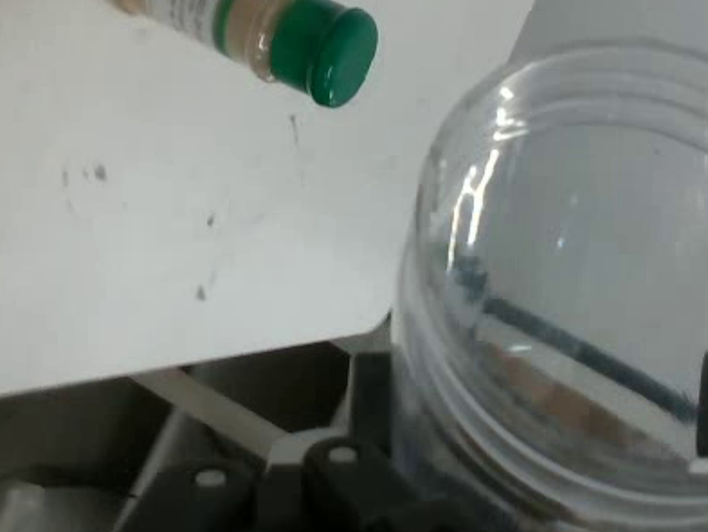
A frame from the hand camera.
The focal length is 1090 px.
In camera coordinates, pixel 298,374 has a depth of 151.8 cm.
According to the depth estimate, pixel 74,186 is 45.0 cm from the camera.
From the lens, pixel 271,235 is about 61.0 cm away.
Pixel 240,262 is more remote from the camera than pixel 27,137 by 18.0 cm.
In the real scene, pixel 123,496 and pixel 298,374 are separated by 35.0 cm, point to point.
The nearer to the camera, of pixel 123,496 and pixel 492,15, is pixel 492,15.
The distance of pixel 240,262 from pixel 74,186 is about 15.7 cm.
